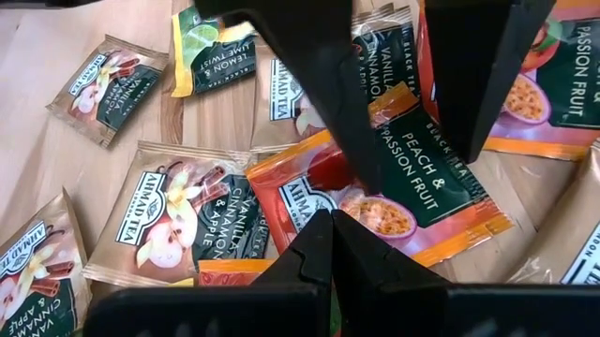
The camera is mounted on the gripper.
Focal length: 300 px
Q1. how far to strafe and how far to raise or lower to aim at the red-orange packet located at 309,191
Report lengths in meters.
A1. Translate 0.009 meters to the left and 0.005 meters up.

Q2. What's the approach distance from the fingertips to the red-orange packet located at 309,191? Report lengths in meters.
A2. 0.014 meters more.

